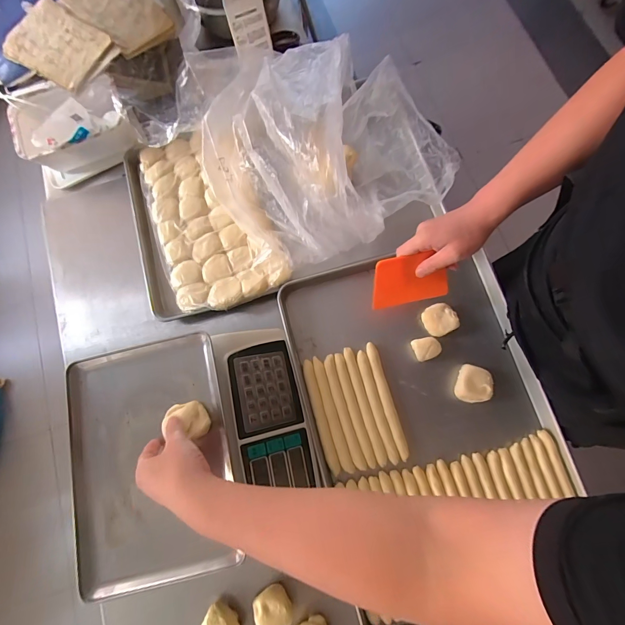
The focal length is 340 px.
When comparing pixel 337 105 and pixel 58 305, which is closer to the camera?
pixel 337 105

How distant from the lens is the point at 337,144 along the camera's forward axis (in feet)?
1.623

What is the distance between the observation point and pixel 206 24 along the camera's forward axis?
0.782 m

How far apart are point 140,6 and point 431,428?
1.065 m

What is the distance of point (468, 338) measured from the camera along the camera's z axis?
2.052ft

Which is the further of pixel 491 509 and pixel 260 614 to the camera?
pixel 260 614

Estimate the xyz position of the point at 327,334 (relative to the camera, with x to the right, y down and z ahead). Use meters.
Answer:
(0.027, 0.042, 0.641)

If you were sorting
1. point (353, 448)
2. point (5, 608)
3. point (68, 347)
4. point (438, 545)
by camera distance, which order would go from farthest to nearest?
point (5, 608) > point (68, 347) > point (353, 448) > point (438, 545)

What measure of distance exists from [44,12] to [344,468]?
1091 millimetres

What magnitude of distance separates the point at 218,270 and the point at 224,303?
0.075 metres

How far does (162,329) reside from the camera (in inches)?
28.74

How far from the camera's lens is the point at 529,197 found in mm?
469

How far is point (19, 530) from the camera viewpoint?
1.419 metres

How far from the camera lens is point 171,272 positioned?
66.8cm

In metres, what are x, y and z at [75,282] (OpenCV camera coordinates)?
(-0.502, -0.065, 0.722)

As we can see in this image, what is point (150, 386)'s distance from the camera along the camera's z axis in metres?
0.531

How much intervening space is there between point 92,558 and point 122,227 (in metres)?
0.611

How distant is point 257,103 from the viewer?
1.727ft

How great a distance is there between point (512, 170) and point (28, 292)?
7.164 ft

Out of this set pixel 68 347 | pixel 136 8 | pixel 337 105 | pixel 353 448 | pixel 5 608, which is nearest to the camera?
pixel 337 105

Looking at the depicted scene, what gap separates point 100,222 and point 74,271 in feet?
0.391

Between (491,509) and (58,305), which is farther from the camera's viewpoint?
(58,305)

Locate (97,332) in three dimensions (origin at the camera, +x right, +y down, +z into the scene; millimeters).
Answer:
(-440, 41, 695)
